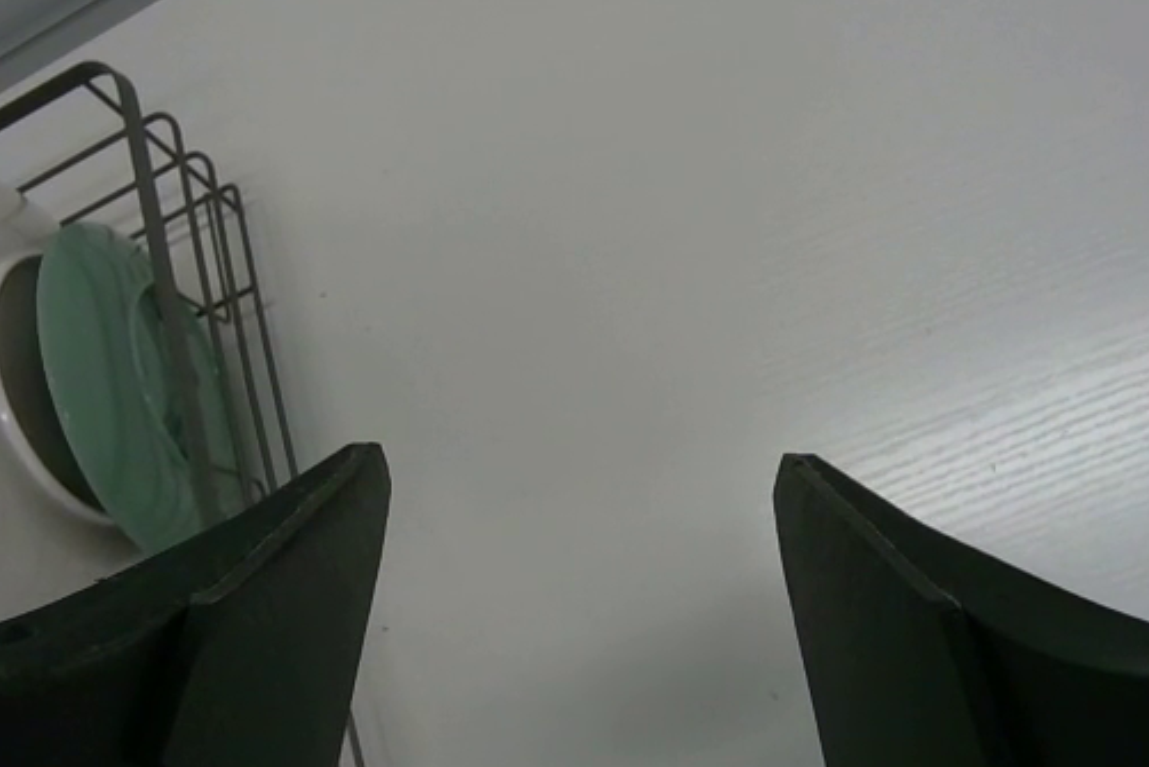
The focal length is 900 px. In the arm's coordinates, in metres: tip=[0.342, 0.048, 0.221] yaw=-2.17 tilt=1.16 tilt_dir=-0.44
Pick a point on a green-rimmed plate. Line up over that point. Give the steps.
Green-rimmed plate: at (104, 346)
Spot straight below the gripper: (788, 547)
Error right in the image ≈ -0.230 m
Error up in the image ≈ 0.074 m
Image right, in the arm's axes = (cos(yaw), sin(yaw)) = (cos(-2.17), sin(-2.17)) = (-0.564, -0.826)
Image up, in the arm's axes = (-sin(yaw), cos(yaw)) = (0.826, -0.564)
Move = error right × image right + error up × image up = -0.230 × (-0.564, -0.826) + 0.074 × (0.826, -0.564) = (0.191, 0.148) m
Goal = tip + move = (0.342, 0.048) + (0.191, 0.148) = (0.533, 0.196) m
Distance to move = √(0.191² + 0.148²) = 0.242 m
Already lined up (within 0.02 m)? 0.242 ≥ 0.02, so no
